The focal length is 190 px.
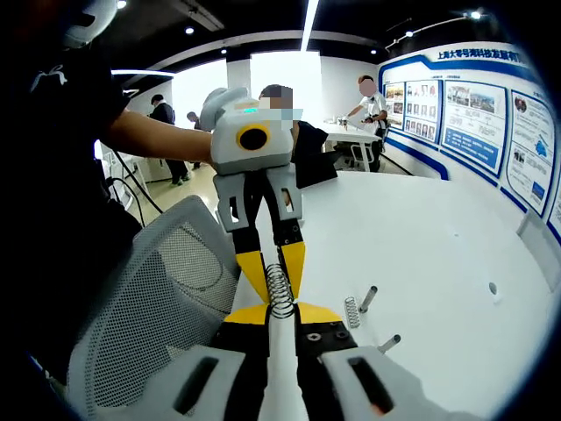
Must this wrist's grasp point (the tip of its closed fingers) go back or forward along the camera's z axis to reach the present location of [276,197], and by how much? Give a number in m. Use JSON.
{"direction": "forward", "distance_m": 0.046}

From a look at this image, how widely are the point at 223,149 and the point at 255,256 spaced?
9.5cm

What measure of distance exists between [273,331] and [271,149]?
0.787 feet

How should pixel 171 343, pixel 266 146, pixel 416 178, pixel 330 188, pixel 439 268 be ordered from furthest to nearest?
pixel 416 178
pixel 330 188
pixel 439 268
pixel 171 343
pixel 266 146

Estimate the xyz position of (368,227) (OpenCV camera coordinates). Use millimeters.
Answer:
(214, 26, 432)

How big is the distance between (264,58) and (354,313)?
493.2 cm

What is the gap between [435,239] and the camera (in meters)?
0.368

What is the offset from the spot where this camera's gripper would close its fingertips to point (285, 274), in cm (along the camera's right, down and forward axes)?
(-0.3, -1.4, 2.4)

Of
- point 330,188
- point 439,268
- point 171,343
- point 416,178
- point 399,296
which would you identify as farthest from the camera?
point 416,178

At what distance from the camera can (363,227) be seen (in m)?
0.435

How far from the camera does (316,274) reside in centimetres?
32.4

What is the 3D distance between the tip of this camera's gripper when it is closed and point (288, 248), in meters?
0.046

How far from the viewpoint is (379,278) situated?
30.1cm

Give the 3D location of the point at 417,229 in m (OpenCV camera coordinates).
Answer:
(0.369, 0.033, 0.413)

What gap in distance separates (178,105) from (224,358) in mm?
5641

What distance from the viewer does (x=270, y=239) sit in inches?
16.40

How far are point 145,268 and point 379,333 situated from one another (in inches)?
14.00

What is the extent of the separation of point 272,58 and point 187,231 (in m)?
4.762

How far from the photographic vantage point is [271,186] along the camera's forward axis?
0.176 metres

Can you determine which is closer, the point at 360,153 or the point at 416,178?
the point at 416,178

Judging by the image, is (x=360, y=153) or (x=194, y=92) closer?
(x=360, y=153)

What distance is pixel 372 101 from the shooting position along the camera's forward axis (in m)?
2.055

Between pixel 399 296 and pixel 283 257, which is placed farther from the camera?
pixel 399 296

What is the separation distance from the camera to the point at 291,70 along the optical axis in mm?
3332

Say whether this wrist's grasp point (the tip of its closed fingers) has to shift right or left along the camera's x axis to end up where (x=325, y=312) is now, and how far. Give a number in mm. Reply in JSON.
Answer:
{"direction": "right", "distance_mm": 19}

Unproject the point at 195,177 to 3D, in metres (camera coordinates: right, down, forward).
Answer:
(-1.643, -0.737, 3.106)

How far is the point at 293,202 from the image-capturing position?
0.561 feet
